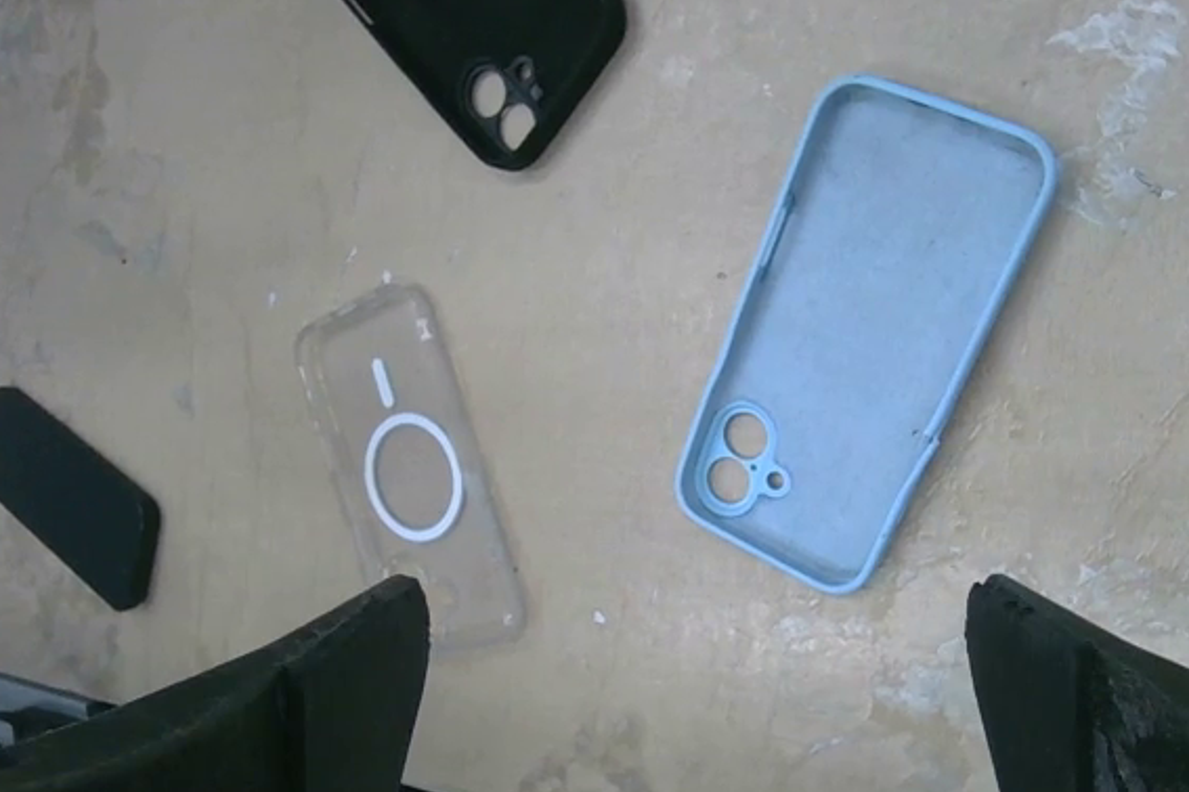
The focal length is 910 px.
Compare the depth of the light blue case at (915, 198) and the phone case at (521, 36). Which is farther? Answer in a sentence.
Comparing the phone case at (521, 36) and the light blue case at (915, 198), the more distant object is the phone case.
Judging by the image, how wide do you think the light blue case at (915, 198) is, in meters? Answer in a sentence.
The physical width of the light blue case at (915, 198) comes out to 0.076 m.
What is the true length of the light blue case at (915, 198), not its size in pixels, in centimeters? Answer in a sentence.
End to end, the light blue case at (915, 198) spans about 15.4 cm.
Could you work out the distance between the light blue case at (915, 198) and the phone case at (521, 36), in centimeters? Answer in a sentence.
Taking depth into account, the light blue case at (915, 198) and the phone case at (521, 36) are 15.6 cm apart.
